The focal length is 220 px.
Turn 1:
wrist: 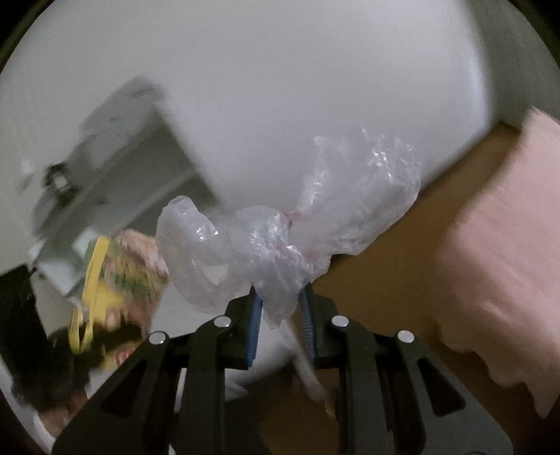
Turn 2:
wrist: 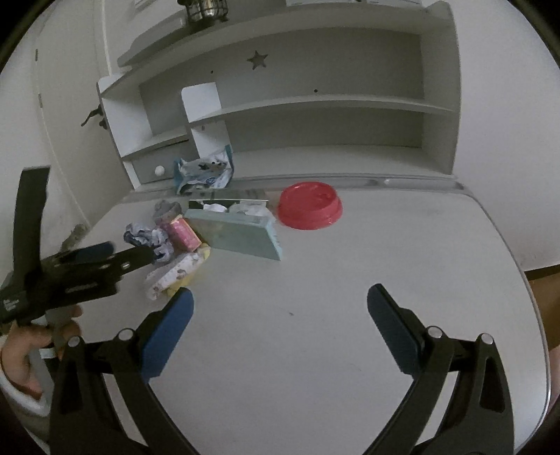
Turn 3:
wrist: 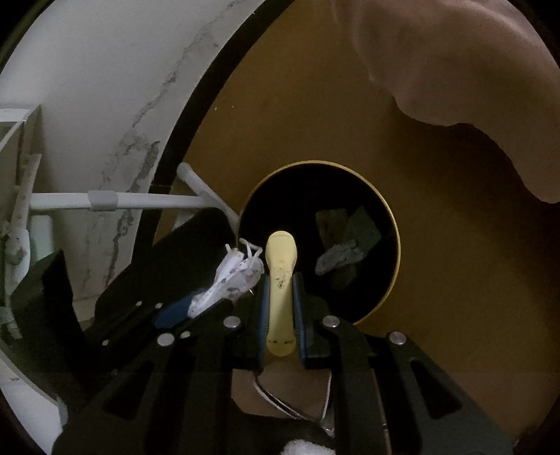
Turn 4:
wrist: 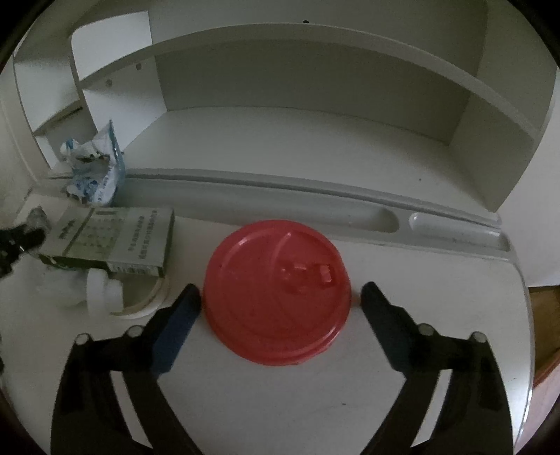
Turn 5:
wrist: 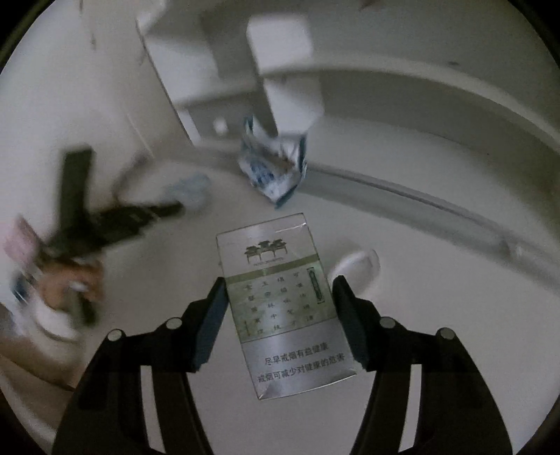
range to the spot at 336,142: 29.0 cm
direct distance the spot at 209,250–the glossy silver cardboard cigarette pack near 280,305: 14.2 cm
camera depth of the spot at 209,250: 22.8 cm
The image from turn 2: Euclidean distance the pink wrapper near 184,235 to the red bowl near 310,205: 15.0 cm
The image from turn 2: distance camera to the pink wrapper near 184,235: 22.1 cm
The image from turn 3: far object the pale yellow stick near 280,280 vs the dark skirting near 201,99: The dark skirting
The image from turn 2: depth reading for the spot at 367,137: 42.6 cm
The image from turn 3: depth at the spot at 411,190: 46.6 cm
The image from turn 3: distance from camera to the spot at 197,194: 80.5 cm
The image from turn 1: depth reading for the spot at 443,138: 95.0 cm
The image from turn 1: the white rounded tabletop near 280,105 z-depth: 63.3 cm
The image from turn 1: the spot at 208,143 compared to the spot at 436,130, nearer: The spot at 208,143
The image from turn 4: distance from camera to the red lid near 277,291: 11.8 cm
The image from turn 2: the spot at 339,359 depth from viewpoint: 13.6 cm
